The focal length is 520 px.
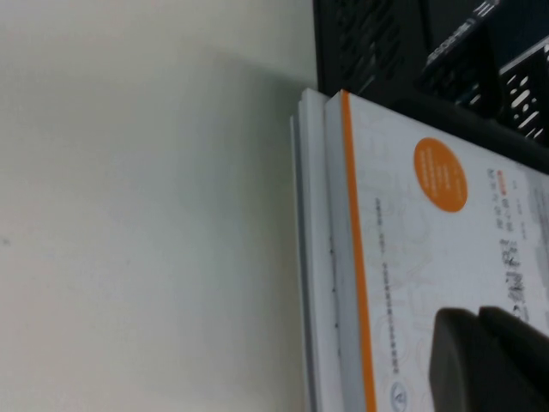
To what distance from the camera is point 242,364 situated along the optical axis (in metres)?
0.310

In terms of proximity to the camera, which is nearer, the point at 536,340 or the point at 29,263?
the point at 536,340

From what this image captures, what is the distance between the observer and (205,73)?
1.270 ft

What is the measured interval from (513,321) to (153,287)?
225mm

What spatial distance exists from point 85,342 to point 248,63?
252 millimetres

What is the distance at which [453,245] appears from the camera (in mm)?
321

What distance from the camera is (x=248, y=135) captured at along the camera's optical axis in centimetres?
38.8

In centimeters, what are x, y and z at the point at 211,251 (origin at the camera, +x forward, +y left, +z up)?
(32.6, 3.8, -2.4)

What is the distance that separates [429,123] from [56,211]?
247mm

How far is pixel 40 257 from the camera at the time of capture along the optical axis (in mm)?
272

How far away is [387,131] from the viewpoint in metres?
0.323

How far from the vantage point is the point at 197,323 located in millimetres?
301

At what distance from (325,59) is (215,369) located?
27.2cm

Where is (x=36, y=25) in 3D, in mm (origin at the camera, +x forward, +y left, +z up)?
(322, 145, 116)

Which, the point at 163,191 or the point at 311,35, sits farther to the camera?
the point at 311,35

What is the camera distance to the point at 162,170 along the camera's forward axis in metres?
0.334

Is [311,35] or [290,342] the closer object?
[290,342]
